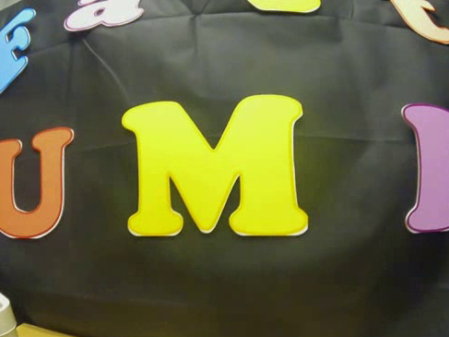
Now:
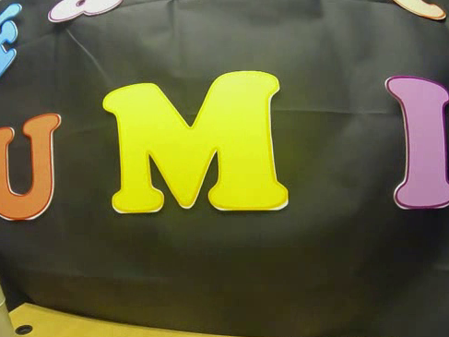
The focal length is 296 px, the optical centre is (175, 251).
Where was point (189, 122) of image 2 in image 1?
[212, 144]
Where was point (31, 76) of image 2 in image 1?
[43, 86]
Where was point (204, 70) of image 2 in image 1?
[227, 91]
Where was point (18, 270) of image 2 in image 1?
[22, 292]
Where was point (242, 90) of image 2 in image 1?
[267, 114]
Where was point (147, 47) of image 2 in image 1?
[169, 64]
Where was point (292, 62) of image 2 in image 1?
[313, 86]
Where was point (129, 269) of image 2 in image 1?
[142, 292]
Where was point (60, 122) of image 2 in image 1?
[73, 137]
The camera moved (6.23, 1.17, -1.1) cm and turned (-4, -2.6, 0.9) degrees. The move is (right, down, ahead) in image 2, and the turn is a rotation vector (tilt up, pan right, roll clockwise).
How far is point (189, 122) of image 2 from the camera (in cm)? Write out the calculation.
Match in image 1: (212, 144)
Lens distortion: too large to triangulate
Depth by eye ≈ 51.8 cm
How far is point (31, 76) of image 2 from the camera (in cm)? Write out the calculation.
Match in image 1: (43, 86)
Lens distortion: too large to triangulate
Depth by eye ≈ 57.5 cm
